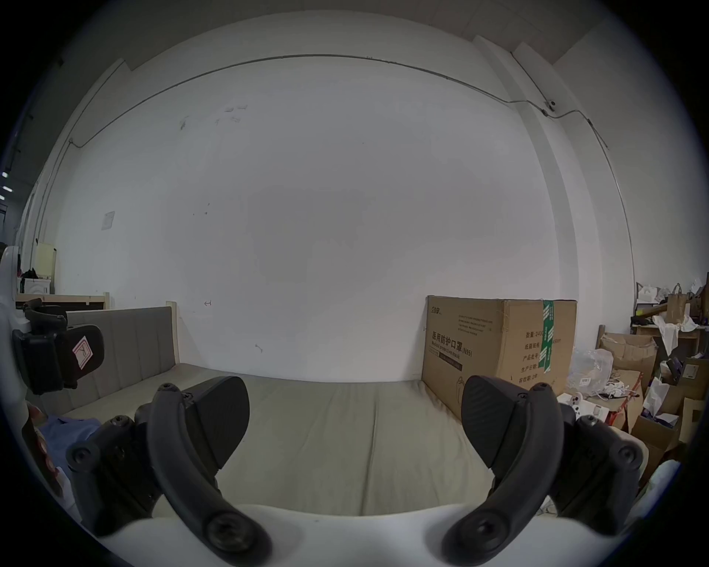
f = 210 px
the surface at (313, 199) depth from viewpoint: 1110 millimetres
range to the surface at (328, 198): 1118 millimetres
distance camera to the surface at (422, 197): 1166 millimetres
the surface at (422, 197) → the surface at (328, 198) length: 569 millimetres
